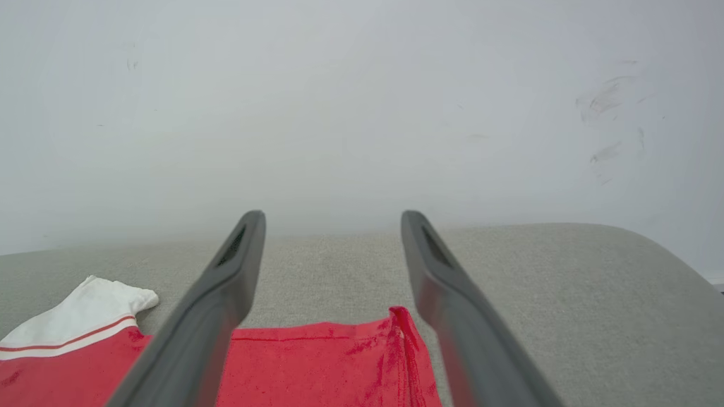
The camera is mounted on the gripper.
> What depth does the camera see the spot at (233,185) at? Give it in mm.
It's 633 mm away.
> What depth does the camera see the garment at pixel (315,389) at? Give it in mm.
It's 272 mm away.
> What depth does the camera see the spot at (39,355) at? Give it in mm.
It's 311 mm away.
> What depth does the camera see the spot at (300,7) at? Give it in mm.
It's 490 mm away.
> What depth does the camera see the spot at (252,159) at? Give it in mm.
It's 606 mm away.
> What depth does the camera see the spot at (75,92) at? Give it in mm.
It's 550 mm away.
